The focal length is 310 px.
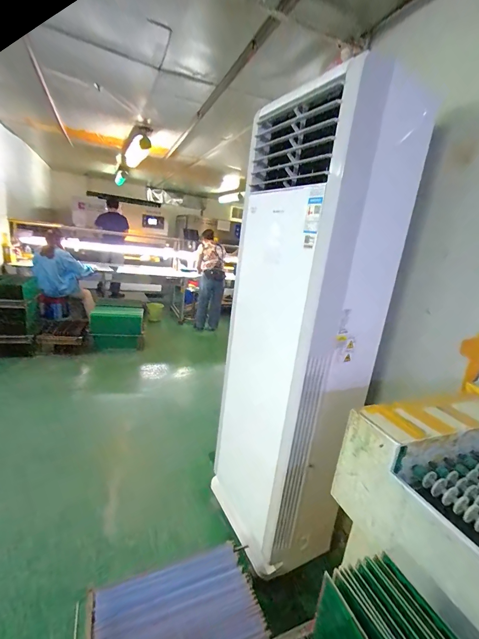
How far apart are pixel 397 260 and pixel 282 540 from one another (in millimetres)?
1270

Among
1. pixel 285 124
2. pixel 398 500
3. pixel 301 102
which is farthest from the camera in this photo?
pixel 285 124

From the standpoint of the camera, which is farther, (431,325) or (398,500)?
(431,325)

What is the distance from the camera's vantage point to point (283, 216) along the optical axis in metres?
1.256

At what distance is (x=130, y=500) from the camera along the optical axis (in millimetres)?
1806

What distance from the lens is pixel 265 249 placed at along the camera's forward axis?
1420 mm

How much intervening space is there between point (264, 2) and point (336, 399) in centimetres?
217.5

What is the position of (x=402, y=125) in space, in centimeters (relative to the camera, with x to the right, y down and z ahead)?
(55.1, -65.7, 103.6)

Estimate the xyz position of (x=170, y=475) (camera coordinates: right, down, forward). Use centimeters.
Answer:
(-43.9, 99.6, 195.5)

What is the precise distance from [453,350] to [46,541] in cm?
208.5

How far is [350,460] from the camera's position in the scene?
79.4cm

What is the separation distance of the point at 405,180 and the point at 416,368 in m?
0.794

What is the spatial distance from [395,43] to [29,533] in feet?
9.401

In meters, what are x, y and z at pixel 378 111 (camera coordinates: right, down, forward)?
(0.432, -0.647, 0.952)

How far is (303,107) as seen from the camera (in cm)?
118.8

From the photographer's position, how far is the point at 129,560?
1.600 meters

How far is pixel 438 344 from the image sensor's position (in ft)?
4.298

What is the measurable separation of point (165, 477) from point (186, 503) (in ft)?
0.663

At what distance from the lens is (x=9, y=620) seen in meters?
1.202

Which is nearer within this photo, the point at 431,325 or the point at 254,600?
the point at 254,600

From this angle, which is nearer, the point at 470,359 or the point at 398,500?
the point at 398,500

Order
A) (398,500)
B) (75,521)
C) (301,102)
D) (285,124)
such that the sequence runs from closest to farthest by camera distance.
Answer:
(398,500) < (301,102) < (285,124) < (75,521)

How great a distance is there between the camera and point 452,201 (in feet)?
4.154
